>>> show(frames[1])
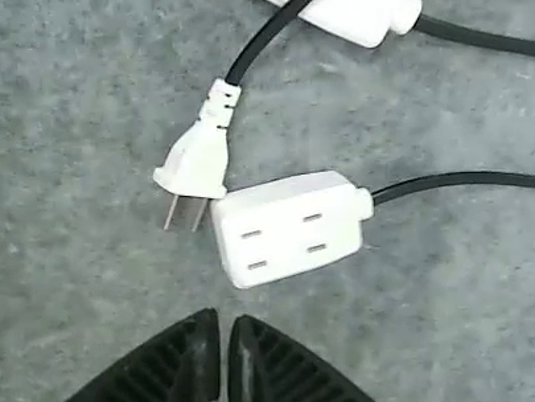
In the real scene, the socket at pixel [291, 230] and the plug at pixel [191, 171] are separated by 1.5in, point to point.
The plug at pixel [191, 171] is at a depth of 8.0in.
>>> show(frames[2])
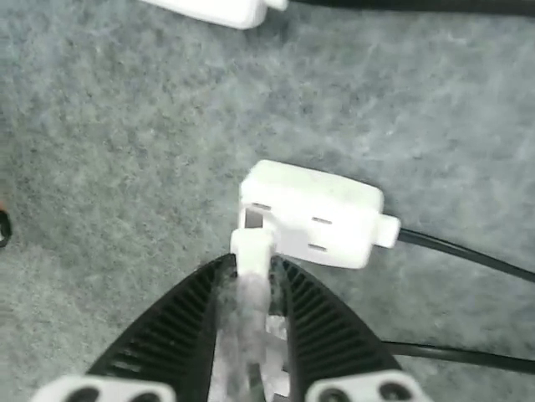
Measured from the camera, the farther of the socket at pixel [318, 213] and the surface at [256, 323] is the socket at pixel [318, 213].
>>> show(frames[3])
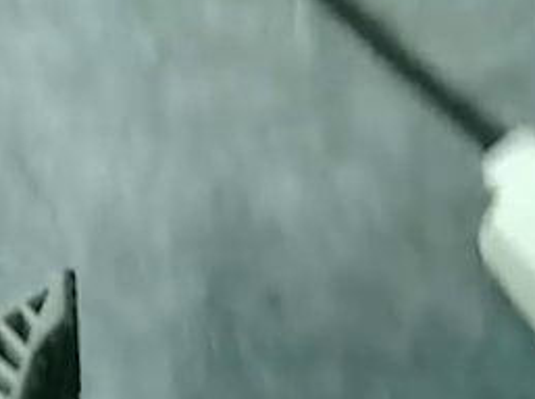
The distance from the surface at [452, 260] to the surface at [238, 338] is 1.4in.
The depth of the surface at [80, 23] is 6.8in.
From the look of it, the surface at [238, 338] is 6.1in from the camera.
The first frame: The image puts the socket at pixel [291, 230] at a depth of 7.9in.
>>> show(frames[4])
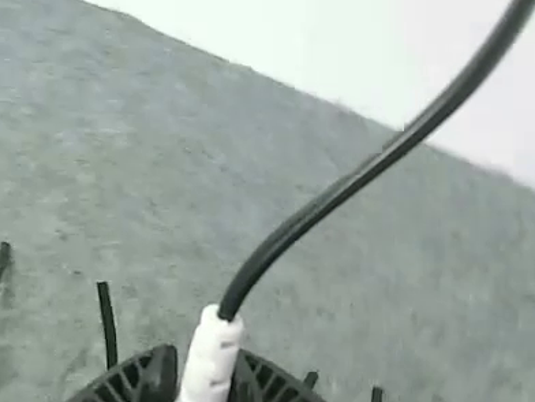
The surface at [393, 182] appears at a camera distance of 16.0in.
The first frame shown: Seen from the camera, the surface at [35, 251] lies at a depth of 8.5in.
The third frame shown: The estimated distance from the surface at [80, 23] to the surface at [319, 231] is 2.3in.
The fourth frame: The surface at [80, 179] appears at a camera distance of 14.2in.
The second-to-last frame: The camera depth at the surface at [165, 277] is 6.3in.
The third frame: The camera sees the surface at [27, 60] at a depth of 6.7in.
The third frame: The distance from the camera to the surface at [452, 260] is 6.1in.
